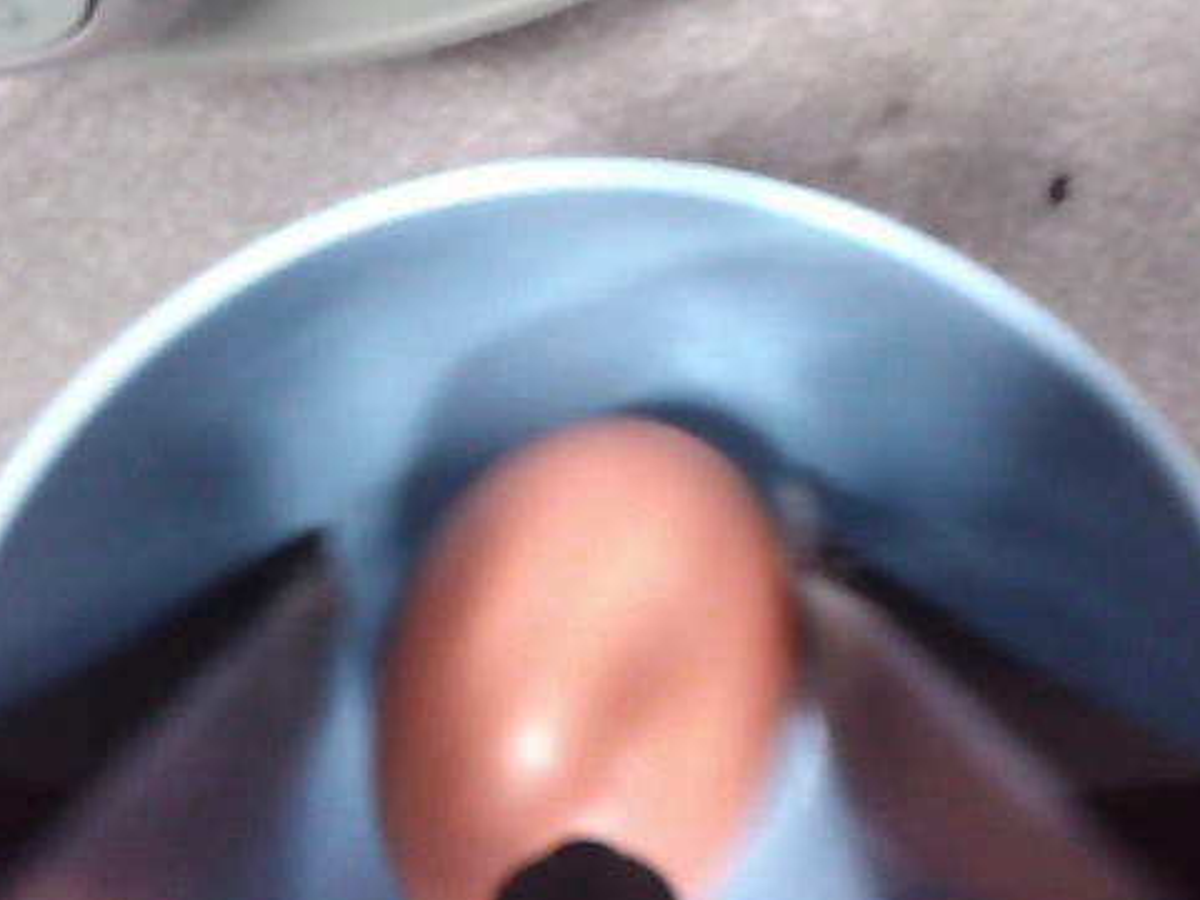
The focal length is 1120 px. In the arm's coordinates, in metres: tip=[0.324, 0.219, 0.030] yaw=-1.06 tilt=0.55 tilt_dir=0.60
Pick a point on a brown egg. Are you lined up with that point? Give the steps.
Brown egg: pixel (588, 666)
Going straight down, the gripper lands at: (566, 551)
Error right in the picture: about 0.003 m
Error up in the picture: about -0.012 m
Picture right, in the arm's axes = (cos(yaw), sin(yaw)) = (cos(-1.06), sin(-1.06)) = (0.489, -0.872)
Picture up, in the arm's axes = (-sin(yaw), cos(yaw)) = (0.872, 0.489)
Move = error right * picture right + error up * picture up = 0.003 * (0.489, -0.872) + (-0.012) * (0.872, 0.489) = (-0.009, -0.008) m
Target = tip + move = (0.324, 0.219) + (-0.009, -0.008) = (0.315, 0.211) m
Distance to move = sqrt((-0.009)^2 + (-0.008)^2) = 0.012 m
Lined up (within 0.02 m)? 0.012 < 0.02, so yes
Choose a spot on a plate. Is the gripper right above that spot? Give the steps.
Plate: pixel (573, 273)
Going straight down, the gripper lands at: (566, 551)
Error right in the picture: about 0.001 m
Error up in the picture: about 0.028 m
Picture right, in the arm's axes = (cos(yaw), sin(yaw)) = (cos(-1.06), sin(-1.06)) = (0.489, -0.872)
Picture up, in the arm's axes = (-sin(yaw), cos(yaw)) = (0.872, 0.489)
Move = error right * picture right + error up * picture up = 0.001 * (0.489, -0.872) + 0.028 * (0.872, 0.489) = (0.025, 0.013) m
Target = tip + move = (0.324, 0.219) + (0.025, 0.013) = (0.349, 0.232) m
Distance to move = sqrt(0.025^2 + 0.013^2) = 0.028 m
Lined up (within 0.02 m)? 0.028 >= 0.02, so no
